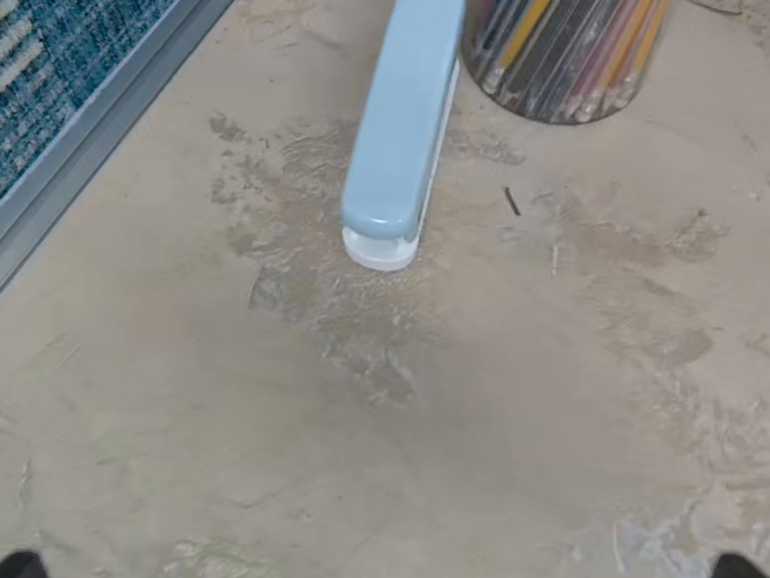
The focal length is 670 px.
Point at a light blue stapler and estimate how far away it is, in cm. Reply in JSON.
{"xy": [403, 117], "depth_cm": 25.4}
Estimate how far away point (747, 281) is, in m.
0.259
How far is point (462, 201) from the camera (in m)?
0.279
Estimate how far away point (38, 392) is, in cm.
24.2
